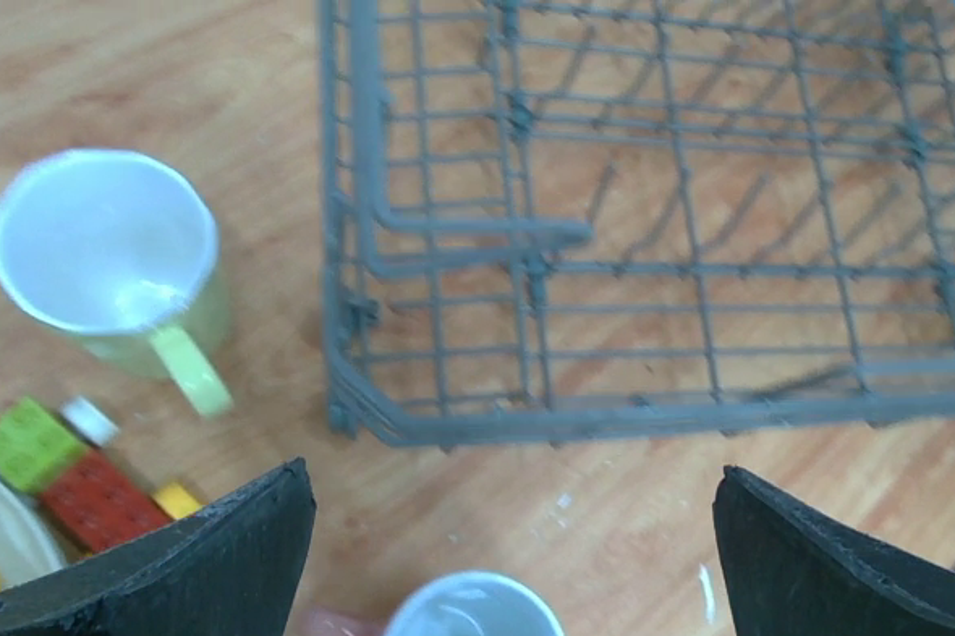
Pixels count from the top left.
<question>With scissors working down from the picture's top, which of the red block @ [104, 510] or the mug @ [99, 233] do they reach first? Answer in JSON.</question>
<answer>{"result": "the mug"}</answer>
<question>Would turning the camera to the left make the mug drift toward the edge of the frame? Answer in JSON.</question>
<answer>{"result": "no"}</answer>
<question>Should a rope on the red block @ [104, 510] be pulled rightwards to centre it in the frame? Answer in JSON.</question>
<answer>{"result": "yes"}</answer>
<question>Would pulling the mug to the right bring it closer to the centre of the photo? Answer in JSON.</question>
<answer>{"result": "yes"}</answer>
